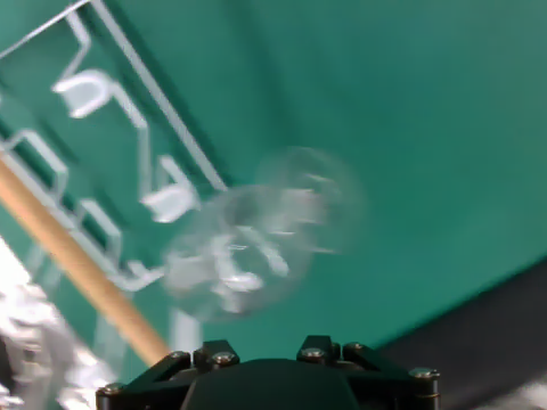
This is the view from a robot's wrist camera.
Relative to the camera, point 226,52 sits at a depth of 32.8 cm.
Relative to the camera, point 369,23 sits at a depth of 33.7 cm.
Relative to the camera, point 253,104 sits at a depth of 34.8 cm.
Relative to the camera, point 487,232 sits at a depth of 45.0 cm.
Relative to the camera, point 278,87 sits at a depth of 34.6 cm.
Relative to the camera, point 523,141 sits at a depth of 41.1 cm.
